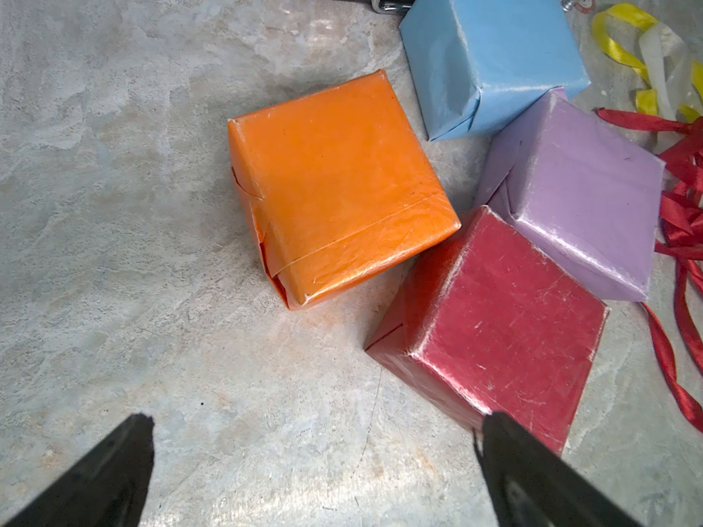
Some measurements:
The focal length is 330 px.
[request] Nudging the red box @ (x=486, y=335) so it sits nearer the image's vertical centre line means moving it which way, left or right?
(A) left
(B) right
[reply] A
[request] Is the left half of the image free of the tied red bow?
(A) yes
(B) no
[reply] A
